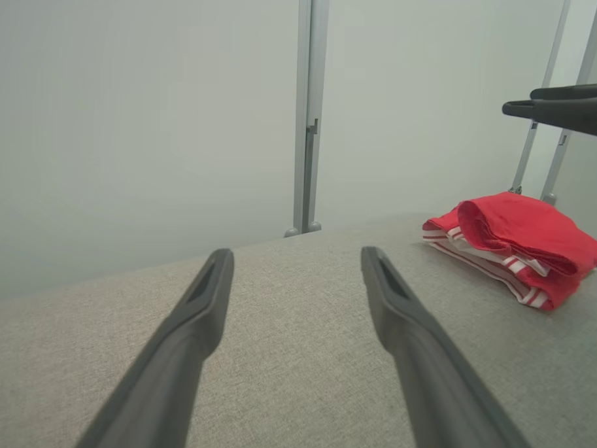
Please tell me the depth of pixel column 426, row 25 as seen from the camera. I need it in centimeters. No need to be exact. 81
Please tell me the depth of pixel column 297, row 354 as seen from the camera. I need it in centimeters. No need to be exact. 24
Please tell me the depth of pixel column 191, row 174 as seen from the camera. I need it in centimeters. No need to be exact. 63
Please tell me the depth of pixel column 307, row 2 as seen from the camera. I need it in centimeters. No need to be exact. 66
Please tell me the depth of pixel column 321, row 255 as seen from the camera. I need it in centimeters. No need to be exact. 39
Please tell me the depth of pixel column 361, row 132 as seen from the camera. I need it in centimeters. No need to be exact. 83
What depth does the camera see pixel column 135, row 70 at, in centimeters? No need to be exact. 53
